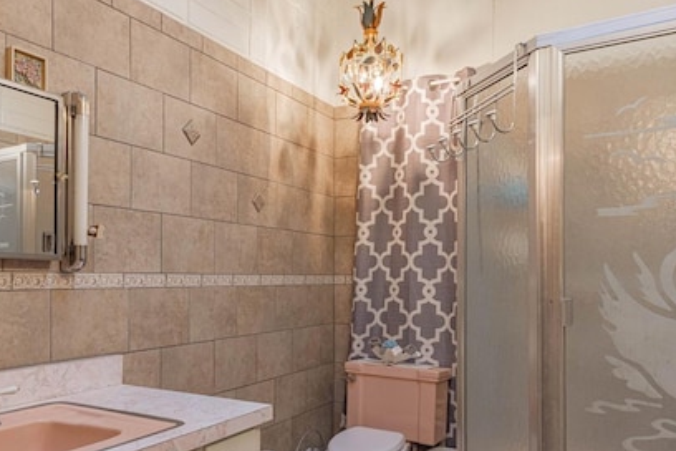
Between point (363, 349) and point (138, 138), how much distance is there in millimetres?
1770

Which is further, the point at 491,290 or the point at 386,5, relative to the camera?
the point at 386,5

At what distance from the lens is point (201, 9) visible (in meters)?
2.48

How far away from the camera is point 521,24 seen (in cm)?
312

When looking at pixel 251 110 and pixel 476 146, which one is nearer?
pixel 476 146

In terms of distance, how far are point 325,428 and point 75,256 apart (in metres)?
2.00

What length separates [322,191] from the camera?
337 cm

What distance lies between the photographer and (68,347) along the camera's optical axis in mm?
1757

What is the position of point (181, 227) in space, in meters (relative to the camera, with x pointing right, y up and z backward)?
(-0.64, -0.01, -2.29)

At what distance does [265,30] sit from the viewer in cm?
294

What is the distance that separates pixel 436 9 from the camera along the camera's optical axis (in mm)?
3341

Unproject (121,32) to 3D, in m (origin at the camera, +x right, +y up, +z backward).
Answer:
(-0.78, 0.69, -2.06)

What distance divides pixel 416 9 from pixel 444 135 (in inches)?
31.6

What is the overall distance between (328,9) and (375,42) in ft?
2.32

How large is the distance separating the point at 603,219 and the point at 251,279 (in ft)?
5.07

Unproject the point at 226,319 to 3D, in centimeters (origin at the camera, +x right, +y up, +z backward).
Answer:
(-51, -43, -252)

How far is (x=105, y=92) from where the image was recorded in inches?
77.5

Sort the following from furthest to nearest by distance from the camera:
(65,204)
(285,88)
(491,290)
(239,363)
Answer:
(285,88), (239,363), (491,290), (65,204)

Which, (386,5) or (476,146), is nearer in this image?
(476,146)

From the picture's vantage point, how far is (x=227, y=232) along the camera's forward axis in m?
2.57

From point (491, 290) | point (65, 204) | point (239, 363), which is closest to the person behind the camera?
point (65, 204)

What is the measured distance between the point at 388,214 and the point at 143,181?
5.04ft

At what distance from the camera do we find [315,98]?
3.36m
